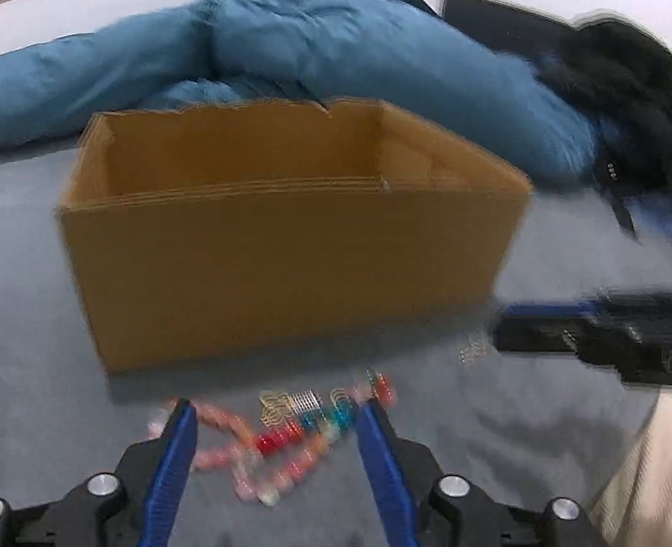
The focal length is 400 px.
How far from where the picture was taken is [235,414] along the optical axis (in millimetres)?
200

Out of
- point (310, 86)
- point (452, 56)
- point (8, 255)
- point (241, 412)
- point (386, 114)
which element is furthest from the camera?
point (310, 86)

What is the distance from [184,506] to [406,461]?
12.6cm

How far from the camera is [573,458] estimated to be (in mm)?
206

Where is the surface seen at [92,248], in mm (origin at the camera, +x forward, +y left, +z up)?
(158, 111, 14)

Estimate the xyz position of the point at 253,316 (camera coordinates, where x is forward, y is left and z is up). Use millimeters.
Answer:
(224, 47, -24)

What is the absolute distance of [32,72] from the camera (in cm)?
44.9

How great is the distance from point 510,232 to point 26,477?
34.6 cm

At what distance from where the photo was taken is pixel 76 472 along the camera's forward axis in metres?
0.15

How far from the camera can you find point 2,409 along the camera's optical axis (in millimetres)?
160

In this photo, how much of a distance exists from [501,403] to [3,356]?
0.34m

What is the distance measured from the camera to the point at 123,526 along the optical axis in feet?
0.19

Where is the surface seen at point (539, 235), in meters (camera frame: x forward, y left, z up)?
(0.484, -0.276, 0.057)

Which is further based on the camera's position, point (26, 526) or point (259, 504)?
point (259, 504)

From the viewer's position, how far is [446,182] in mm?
346

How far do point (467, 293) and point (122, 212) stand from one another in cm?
24.8

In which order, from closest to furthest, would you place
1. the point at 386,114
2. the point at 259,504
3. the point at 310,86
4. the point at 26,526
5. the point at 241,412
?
the point at 26,526
the point at 259,504
the point at 241,412
the point at 386,114
the point at 310,86

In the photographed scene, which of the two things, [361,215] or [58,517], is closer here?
[58,517]

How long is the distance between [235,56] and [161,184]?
37.7 centimetres

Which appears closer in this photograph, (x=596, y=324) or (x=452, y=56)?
(x=596, y=324)

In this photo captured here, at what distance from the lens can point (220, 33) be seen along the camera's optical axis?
0.57 meters

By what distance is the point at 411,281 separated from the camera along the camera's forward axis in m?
0.26

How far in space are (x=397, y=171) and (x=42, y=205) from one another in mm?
404
